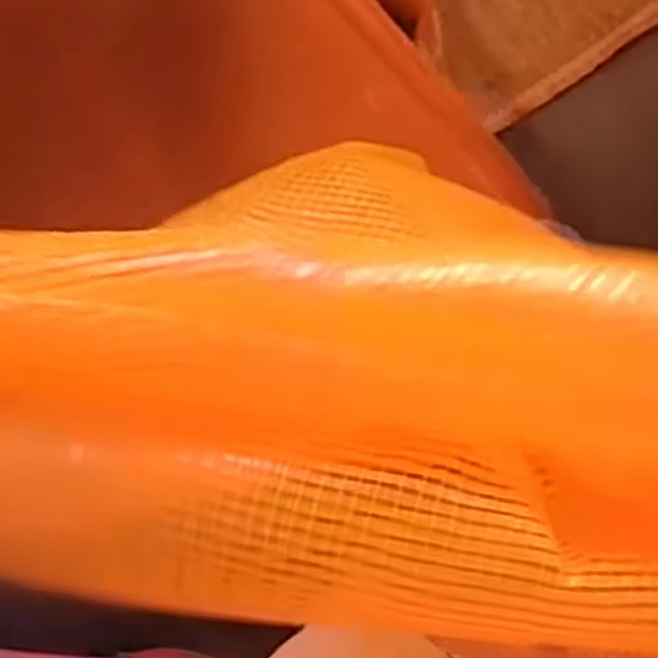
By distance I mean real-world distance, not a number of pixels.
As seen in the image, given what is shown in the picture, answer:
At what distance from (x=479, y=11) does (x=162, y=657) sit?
0.717 metres

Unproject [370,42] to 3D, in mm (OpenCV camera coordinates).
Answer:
(37, -238, 828)

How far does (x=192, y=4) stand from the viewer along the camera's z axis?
881mm

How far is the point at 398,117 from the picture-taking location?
817 mm

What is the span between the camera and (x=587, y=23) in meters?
0.918

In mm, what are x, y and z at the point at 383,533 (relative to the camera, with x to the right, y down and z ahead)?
(15, 55, 243)

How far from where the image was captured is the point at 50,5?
91.9 centimetres

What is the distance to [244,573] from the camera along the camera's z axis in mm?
273

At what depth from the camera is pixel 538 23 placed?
92.5 cm

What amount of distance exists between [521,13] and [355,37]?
194 millimetres

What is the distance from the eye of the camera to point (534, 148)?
903 millimetres

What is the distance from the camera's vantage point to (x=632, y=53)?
87.8 centimetres

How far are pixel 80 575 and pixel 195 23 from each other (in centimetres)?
68.3

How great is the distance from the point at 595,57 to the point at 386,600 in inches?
29.72

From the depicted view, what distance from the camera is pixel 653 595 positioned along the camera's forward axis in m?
0.237

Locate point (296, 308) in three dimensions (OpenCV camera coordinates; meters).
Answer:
(-0.008, -0.004, 0.231)
